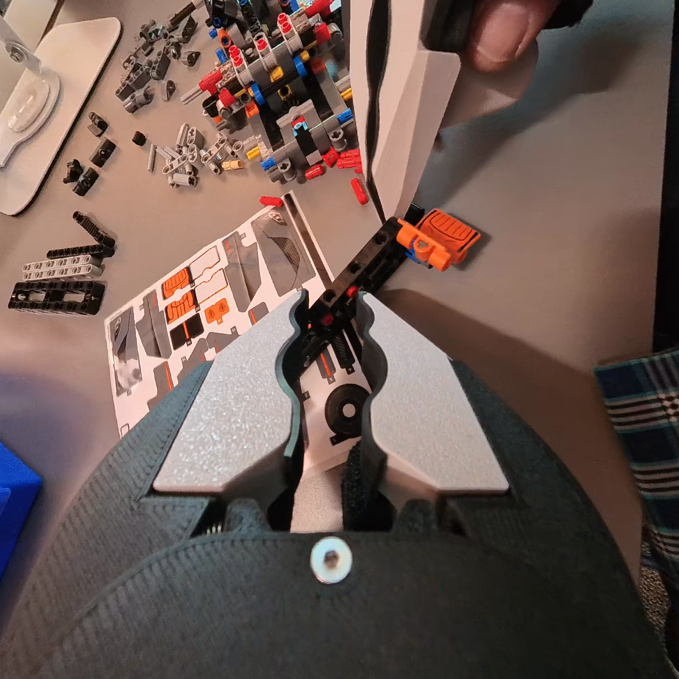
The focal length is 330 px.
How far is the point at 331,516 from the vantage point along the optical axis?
14.5cm

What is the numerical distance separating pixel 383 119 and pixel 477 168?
0.06m

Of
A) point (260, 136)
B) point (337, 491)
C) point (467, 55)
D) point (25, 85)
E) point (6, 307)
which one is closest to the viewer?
point (467, 55)

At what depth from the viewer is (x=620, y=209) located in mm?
130

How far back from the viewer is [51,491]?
21.0 cm

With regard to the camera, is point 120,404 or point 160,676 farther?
point 120,404

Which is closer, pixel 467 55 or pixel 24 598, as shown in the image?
pixel 24 598

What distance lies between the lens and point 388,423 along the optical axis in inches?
3.00

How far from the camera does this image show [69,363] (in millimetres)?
233

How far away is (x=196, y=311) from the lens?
7.85 inches

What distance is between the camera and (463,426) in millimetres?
76

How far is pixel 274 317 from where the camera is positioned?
0.11 m

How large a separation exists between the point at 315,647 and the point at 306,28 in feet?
0.79

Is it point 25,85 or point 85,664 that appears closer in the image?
point 85,664

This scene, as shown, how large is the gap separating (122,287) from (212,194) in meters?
0.09

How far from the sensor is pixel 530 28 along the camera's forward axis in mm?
99

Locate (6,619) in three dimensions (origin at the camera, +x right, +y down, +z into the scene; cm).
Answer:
(-20.0, 16.7, 20.0)

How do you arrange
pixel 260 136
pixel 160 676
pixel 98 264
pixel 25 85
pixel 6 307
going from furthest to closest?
pixel 25 85
pixel 6 307
pixel 98 264
pixel 260 136
pixel 160 676

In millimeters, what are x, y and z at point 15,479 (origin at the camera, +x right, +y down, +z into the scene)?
(-196, 85, 199)

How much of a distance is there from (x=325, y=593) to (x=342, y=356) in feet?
0.37

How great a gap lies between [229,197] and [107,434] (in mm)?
167

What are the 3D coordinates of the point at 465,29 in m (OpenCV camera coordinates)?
(0.036, -0.090, 0.094)

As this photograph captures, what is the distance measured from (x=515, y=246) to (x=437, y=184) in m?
0.05
